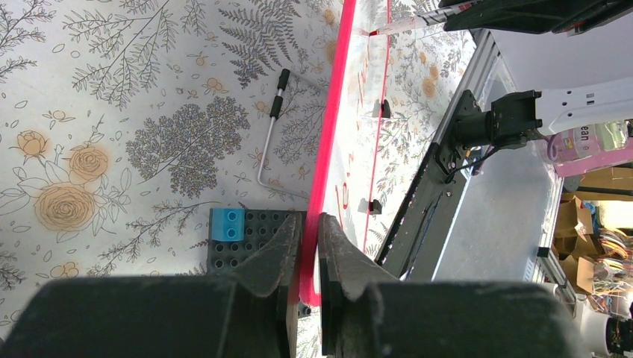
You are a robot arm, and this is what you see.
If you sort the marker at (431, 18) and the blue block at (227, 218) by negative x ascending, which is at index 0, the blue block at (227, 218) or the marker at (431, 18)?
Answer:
the marker
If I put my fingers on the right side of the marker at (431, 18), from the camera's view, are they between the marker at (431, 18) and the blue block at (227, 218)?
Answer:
no
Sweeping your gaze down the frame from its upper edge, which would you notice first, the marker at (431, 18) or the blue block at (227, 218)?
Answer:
the marker
